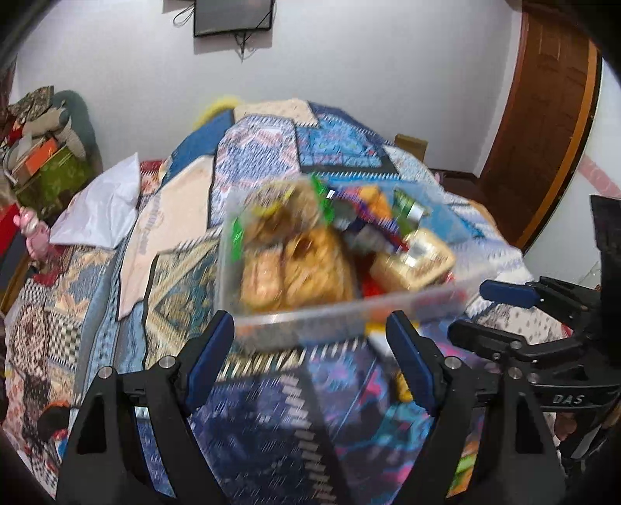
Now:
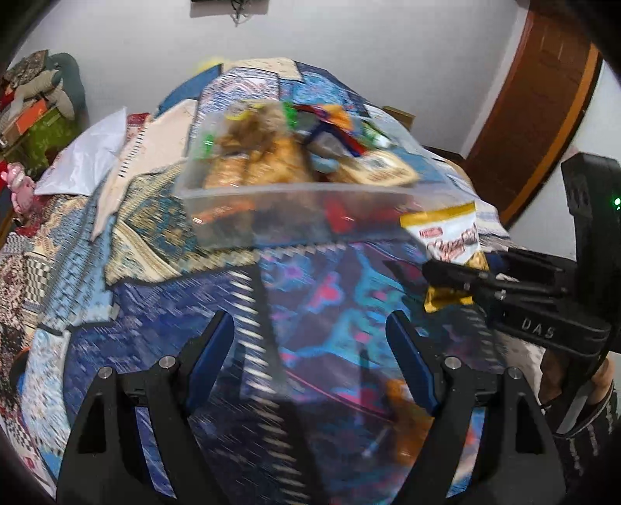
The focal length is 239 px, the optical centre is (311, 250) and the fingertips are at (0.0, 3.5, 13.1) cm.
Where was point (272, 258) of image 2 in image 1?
[317, 358]
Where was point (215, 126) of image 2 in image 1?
[243, 209]
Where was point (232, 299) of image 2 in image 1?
[283, 403]
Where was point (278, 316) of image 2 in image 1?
[328, 416]
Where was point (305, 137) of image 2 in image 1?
[341, 227]
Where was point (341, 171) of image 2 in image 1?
[381, 267]
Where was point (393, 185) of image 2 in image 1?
[433, 280]
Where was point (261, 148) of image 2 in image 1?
[295, 238]
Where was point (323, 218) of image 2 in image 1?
[364, 320]
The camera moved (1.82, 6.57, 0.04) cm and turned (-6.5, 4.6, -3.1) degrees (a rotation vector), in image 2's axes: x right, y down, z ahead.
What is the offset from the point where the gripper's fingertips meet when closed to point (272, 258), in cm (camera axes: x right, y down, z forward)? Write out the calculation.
Same point in image 1: (317, 358)
Lens distortion: too large to triangulate
Depth ≈ 20.5 cm
Right of the camera = (x − centre x) × depth ÷ focal length = (272 − 311) × 20.5 ÷ 239 = -3.3 cm
Down from the camera = (y − centre y) × depth ÷ focal length = (258 − 250) × 20.5 ÷ 239 = 0.7 cm
Offset = (right, down, depth) − fingertips = (-3.3, 0.7, 20.5) − (0.0, 3.5, 13.1) = (-3.3, -2.8, 7.4) cm
Between the fingers? no
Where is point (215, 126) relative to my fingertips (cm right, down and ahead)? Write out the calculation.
Same point in image 1: (243, 209)
Lens distortion: too large to triangulate
Depth ≈ 20.3 cm
Right of the camera ≈ -9.6 cm
Down from the camera ≈ -12.5 cm
Offset = (right, down, depth) − fingertips = (-9.6, -12.5, 20.3) − (0.0, 3.5, 13.1) = (-9.6, -16.0, 7.2) cm
Between the fingers? no
